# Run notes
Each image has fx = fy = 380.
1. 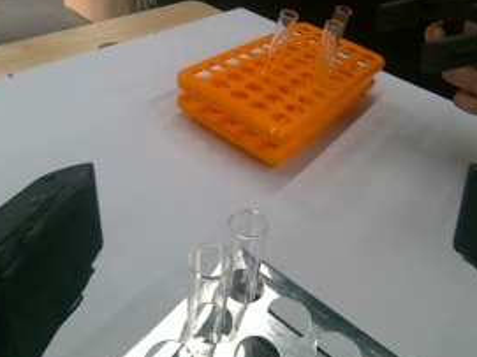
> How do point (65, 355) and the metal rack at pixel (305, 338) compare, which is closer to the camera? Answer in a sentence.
I'd say the metal rack at pixel (305, 338).
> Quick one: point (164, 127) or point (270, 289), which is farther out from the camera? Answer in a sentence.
Point (164, 127) is deeper.
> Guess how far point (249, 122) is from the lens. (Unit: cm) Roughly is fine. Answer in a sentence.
It's roughly 32cm from the lens.
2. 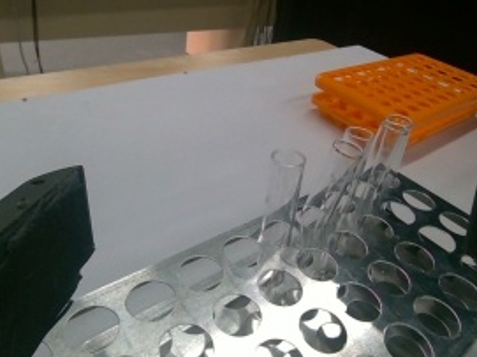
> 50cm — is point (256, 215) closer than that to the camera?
yes
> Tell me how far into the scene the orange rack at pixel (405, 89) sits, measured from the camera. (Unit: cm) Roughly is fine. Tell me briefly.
Around 45cm.
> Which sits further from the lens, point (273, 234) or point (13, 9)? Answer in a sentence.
I think point (13, 9).
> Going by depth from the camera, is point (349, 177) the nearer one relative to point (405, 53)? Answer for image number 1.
yes
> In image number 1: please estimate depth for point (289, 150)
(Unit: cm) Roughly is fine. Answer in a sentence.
I'd say 34cm.
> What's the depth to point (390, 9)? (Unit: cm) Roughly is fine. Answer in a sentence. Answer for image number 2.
That's 131cm.
